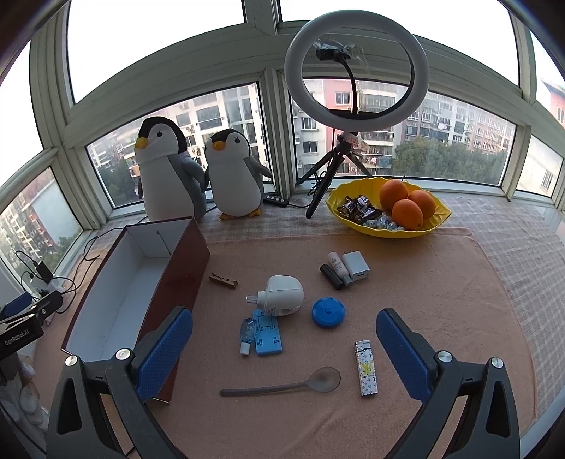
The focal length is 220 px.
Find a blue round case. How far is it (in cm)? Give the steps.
Pixel: (328, 311)
Endpoints: (311, 313), (345, 313)
Size in pixels = 345 - 311 = 34 px
Actual size ~ 5.0 cm
Depth = focal length * actual size / size in pixels = 220 * 5.0 / 34 = 32.4 cm
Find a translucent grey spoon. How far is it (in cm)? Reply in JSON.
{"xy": [283, 385], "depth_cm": 24.8}
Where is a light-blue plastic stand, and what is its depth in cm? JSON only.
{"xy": [267, 334], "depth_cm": 30.3}
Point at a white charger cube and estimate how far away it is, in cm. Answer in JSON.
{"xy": [357, 266], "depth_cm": 35.6}
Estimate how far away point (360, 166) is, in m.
0.497
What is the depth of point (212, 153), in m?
0.428
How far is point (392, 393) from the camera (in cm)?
21.5
